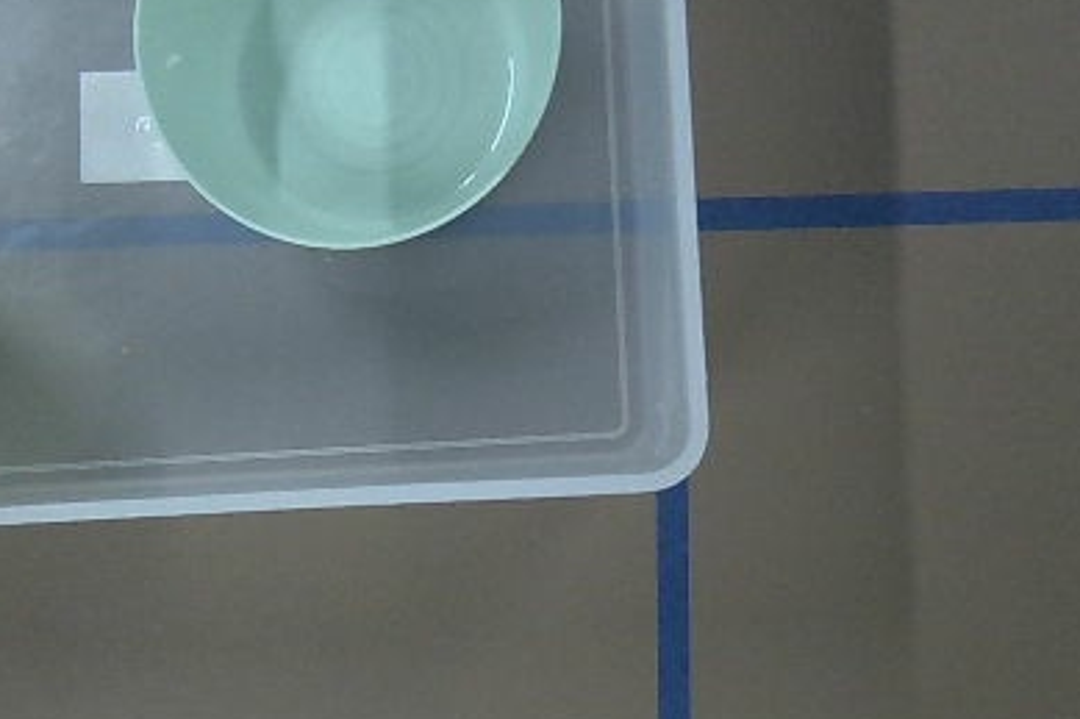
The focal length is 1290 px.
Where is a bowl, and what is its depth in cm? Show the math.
Location: (345, 15)
Opposite edges: (137, 48), (559, 48)
Span in the image = 559 − 137 = 422 px
Actual span ≈ 12.2 cm
Distance = focal length × actual span / span in the image = 1290 × 12.2 / 422 = 37.3 cm
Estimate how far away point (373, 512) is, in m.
0.409
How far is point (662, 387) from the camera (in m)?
0.353
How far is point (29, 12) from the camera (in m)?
0.410
